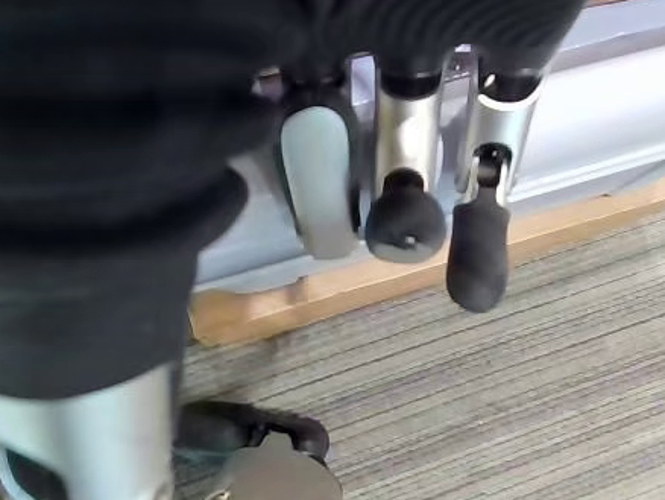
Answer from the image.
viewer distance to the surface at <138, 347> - 3 in.
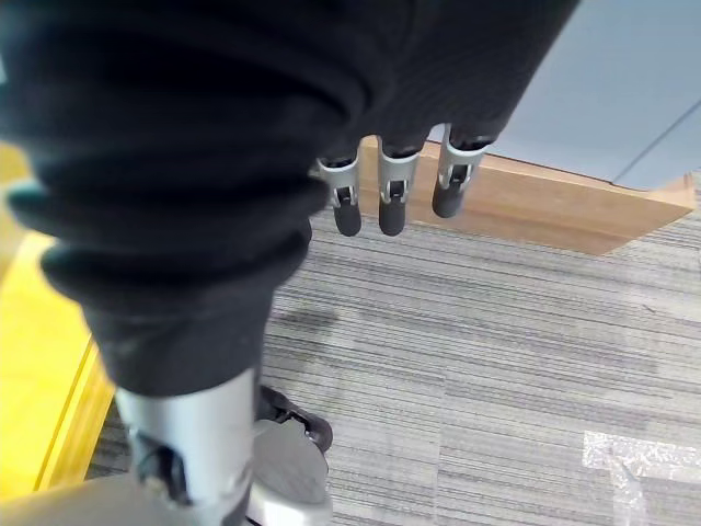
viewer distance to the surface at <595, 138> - 17 in.
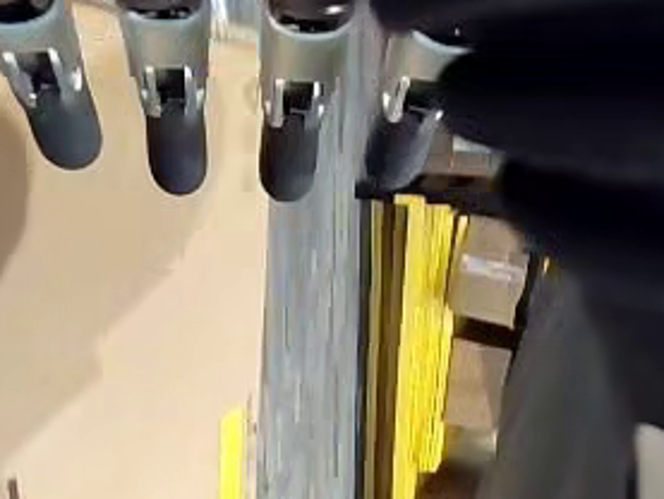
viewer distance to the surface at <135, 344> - 16 in.
